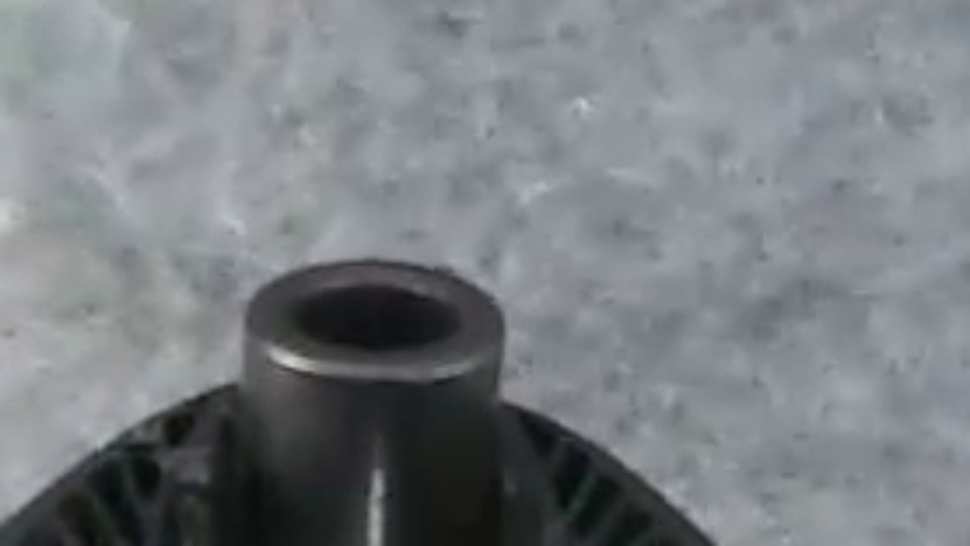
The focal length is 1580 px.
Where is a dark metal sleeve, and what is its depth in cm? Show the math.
Position in the image: (369, 372)
Edges: (253, 521), (480, 528)
Apparent size = √((480 − 253)² + (528 − 521)²) = 227 px
True size ≈ 1.7 cm
Distance from the camera = focal length × true size / apparent size = 1580 × 1.7 / 227 = 11.8 cm
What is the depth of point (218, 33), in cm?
16.2
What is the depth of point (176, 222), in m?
0.163
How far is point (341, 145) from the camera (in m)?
0.161
